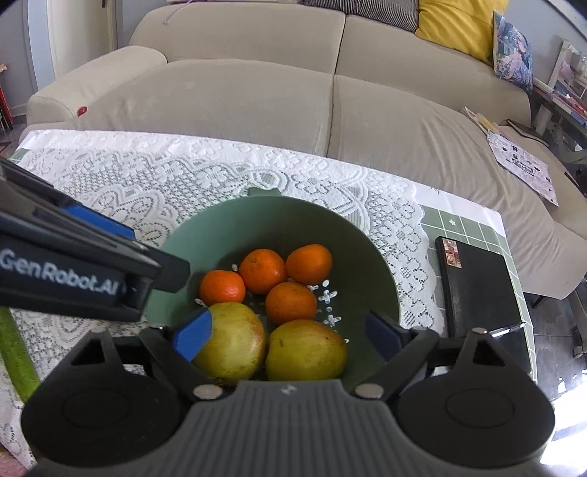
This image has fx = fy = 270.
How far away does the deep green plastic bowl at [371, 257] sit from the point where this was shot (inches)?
9.4in
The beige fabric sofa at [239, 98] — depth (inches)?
23.8in
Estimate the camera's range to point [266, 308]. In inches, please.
9.8in
